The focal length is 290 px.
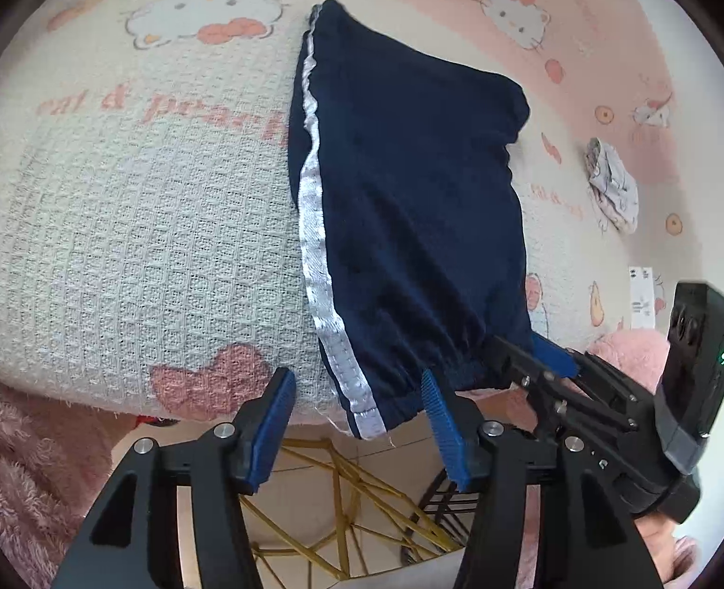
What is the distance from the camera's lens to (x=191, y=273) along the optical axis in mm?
112

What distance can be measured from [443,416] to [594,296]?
14.41 inches

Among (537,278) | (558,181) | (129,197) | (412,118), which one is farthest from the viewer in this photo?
(558,181)

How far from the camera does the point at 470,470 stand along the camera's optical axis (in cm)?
5.8

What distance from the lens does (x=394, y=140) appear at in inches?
6.39

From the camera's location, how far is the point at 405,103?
171 millimetres

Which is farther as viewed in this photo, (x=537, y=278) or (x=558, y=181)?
(x=558, y=181)

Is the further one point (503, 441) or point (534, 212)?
point (534, 212)

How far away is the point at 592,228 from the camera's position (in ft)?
1.12

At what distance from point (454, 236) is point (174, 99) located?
0.604 feet

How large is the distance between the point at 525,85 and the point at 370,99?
1.270ft

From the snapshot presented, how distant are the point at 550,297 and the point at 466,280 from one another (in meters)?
0.15

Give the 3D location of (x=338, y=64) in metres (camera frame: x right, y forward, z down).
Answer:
(-0.016, 0.155, -0.160)

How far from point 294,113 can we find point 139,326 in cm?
13.6

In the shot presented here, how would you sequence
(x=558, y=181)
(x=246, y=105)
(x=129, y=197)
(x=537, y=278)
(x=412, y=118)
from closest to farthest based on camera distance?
(x=129, y=197), (x=246, y=105), (x=412, y=118), (x=537, y=278), (x=558, y=181)

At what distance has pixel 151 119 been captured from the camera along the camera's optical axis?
10.5 centimetres

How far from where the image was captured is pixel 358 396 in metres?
0.12

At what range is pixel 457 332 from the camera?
0.487 ft

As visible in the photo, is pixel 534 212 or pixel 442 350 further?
pixel 534 212

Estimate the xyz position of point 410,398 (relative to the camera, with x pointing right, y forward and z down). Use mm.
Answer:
(23, 131, 50)

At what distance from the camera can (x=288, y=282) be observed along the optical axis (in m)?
0.13

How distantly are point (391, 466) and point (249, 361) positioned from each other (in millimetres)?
717

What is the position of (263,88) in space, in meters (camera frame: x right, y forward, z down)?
(-0.060, 0.136, -0.126)
